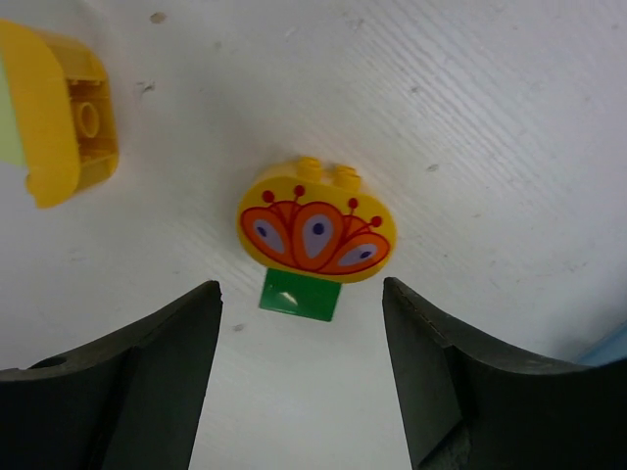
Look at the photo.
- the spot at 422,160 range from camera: 17.3cm.
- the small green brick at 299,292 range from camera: 16.0cm.
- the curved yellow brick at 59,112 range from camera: 13.1cm.
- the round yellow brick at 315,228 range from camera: 14.9cm.
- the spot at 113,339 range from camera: 9.1cm.
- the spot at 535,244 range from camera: 19.0cm.
